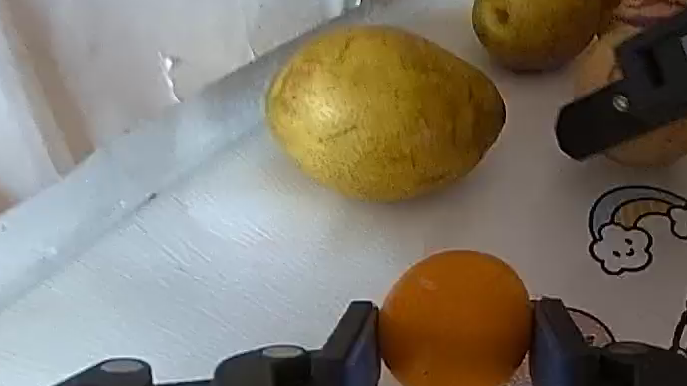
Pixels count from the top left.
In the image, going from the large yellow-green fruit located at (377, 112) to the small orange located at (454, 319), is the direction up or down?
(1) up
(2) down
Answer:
2
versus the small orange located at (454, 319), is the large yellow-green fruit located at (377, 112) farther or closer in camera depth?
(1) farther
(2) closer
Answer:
1
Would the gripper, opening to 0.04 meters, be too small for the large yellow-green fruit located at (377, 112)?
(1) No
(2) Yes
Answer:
2
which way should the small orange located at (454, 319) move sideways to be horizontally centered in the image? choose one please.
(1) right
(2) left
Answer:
2
